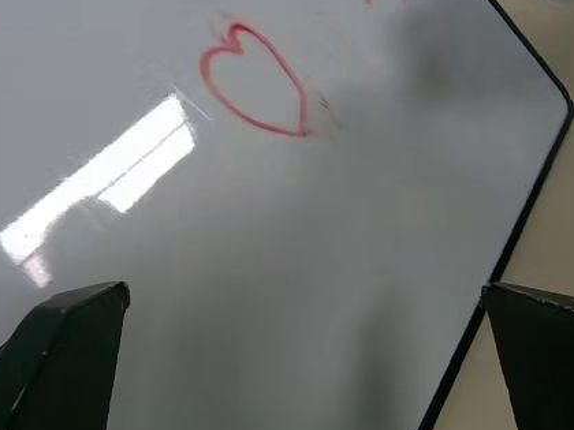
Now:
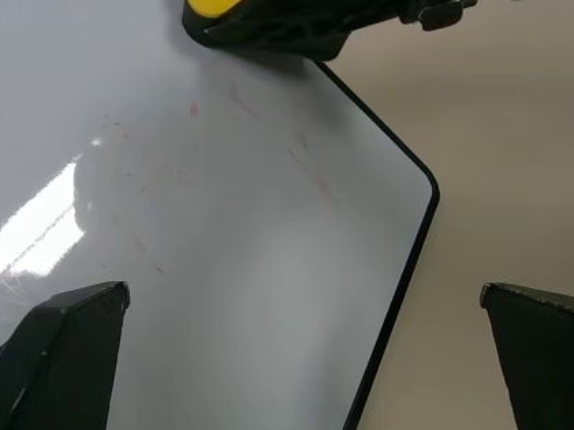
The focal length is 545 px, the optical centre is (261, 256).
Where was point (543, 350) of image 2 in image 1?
on the gripper
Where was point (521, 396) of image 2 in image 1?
on the gripper
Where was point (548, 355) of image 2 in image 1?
on the gripper
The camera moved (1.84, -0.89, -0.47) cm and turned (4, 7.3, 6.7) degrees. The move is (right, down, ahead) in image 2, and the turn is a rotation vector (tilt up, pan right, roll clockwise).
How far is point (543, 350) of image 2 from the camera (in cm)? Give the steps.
Same point in image 1: it moves with the camera, so can't triangulate
Depth by eye ≈ 8.3 cm
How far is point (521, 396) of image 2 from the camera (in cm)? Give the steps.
Same point in image 1: it moves with the camera, so can't triangulate
Depth by eye ≈ 9.0 cm
